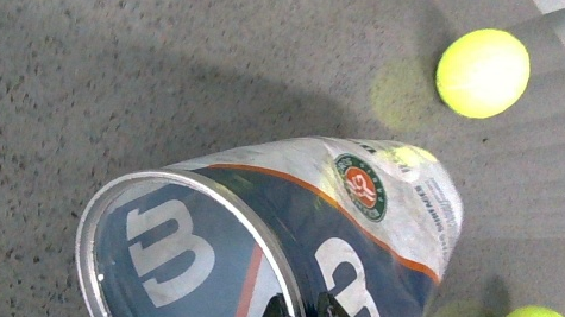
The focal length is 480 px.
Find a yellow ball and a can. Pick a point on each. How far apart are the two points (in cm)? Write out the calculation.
Yellow ball: at (483, 70), depth ≈ 35.1 cm
Can: at (187, 246), depth ≈ 15.1 cm
Difference across the image ≈ 22.6 cm
Depth difference = 35.1 − 15.1 = 20.0 cm
Straight-line distance = √(difference across the image² + depth difference²) = √(22.6² + 20.0²) = 30.2 cm
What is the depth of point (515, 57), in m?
0.349
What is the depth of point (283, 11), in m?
0.270
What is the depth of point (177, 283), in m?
0.152
